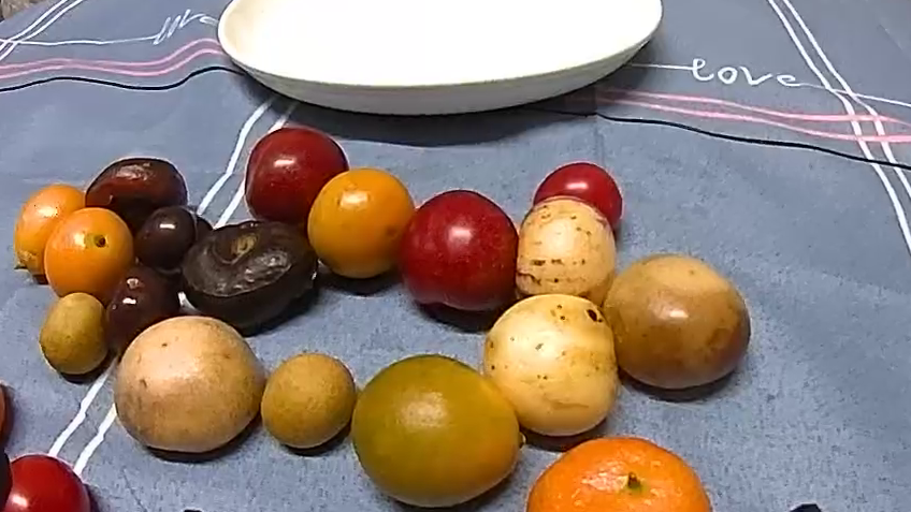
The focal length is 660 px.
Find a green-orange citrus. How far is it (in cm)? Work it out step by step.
Pixel: (435, 428)
Opposite edges: (380, 371), (485, 493)
Size in the image = √((485 - 380)² + (493 - 371)²) = 161 px
Actual size ≈ 3.9 cm
Depth = focal length · actual size / size in the image = 660 · 3.9 / 161 = 16.0 cm
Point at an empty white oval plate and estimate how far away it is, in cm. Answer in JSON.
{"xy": [442, 16], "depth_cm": 38.4}
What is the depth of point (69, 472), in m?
0.152
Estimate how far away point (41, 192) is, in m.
0.220
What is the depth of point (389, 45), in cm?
35.6
